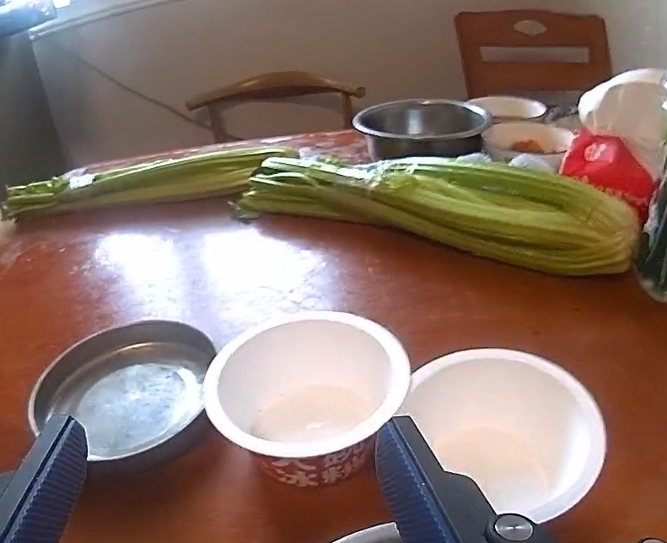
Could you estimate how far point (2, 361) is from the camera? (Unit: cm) about 37.3 cm
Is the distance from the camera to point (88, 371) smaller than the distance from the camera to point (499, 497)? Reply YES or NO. NO
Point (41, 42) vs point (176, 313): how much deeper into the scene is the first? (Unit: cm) about 80.4 cm
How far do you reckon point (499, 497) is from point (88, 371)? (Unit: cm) about 29.7 cm
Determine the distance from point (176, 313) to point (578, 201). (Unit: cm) about 34.5 cm
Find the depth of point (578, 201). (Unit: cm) about 39.1 cm
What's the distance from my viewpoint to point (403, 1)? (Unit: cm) about 127.6 cm
